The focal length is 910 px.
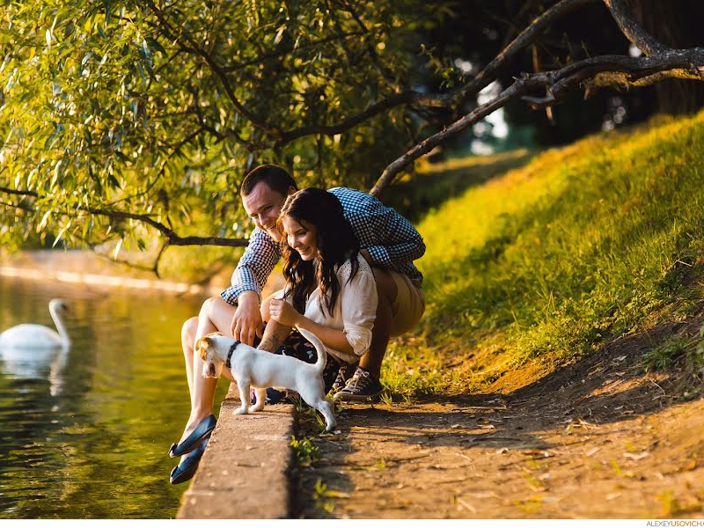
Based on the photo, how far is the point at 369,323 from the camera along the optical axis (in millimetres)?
4849

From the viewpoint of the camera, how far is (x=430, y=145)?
6381 mm

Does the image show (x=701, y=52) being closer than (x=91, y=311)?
Yes

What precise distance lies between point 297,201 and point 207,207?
5.13 meters

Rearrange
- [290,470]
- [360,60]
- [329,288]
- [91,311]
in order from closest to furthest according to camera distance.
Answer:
[290,470]
[329,288]
[360,60]
[91,311]

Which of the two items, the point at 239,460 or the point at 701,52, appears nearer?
the point at 239,460

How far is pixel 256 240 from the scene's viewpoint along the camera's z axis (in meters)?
5.39

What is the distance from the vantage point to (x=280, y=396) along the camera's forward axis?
16.7ft

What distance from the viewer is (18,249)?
380 inches

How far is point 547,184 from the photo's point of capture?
1103 centimetres

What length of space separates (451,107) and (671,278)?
2488 mm

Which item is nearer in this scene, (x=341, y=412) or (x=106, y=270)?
(x=341, y=412)

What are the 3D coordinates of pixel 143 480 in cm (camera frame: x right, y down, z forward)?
(-134, 140, 589)

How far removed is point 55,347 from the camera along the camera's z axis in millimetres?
12064

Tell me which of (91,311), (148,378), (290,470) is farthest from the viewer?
(91,311)

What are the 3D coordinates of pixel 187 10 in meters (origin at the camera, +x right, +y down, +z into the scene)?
(-1.29, -1.99, 7.14)

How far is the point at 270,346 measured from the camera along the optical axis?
482 centimetres

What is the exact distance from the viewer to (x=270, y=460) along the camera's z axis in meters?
3.69

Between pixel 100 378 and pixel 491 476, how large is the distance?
23.4 ft

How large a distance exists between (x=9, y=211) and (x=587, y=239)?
5.39 meters

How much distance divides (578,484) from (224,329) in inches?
87.8

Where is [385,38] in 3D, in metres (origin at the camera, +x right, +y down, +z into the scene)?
(0.31, -2.09, 8.49)

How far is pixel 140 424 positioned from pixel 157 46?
10.6 ft
